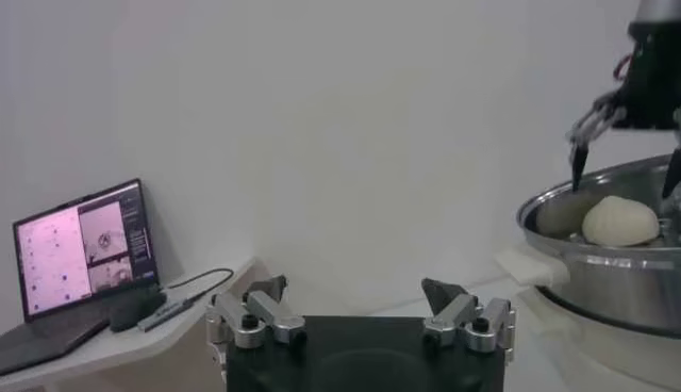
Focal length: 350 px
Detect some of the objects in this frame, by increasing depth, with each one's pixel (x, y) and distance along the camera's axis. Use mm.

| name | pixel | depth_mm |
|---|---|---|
| metal steamer pot | [638, 289] | 280 |
| white steamed bun | [615, 222] | 436 |
| black computer mouse | [126, 313] | 596 |
| black laptop | [78, 258] | 861 |

